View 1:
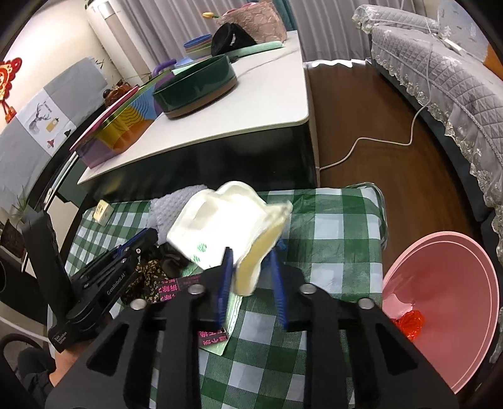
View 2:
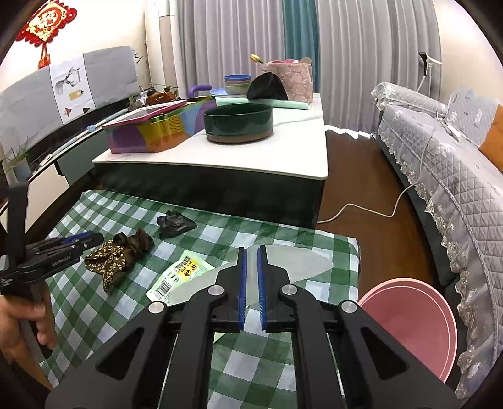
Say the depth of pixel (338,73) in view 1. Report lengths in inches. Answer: 43.7 in
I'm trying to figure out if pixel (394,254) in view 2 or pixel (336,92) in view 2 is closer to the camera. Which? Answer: pixel (394,254) in view 2
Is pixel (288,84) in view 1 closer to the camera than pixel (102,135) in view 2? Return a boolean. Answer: true
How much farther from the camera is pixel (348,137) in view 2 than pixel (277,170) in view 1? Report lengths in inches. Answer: 52.2 in
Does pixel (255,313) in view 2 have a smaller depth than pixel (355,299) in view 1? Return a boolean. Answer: false
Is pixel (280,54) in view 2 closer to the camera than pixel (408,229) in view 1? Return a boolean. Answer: false
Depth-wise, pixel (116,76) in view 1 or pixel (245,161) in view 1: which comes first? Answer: pixel (245,161) in view 1
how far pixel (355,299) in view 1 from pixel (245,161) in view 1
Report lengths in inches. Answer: 7.3 in
